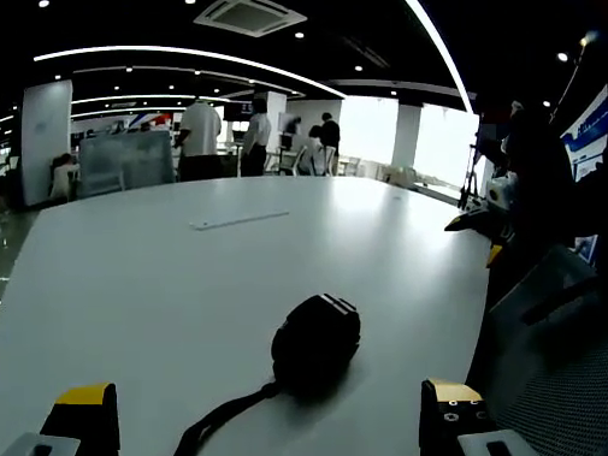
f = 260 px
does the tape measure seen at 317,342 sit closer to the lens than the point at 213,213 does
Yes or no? yes
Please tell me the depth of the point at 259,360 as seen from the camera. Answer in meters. 0.235 m
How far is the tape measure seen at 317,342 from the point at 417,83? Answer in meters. 6.333 m
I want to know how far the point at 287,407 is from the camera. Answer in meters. 0.187 m
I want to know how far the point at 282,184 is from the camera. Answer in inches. 43.9 in
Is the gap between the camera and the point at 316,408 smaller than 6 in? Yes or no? no
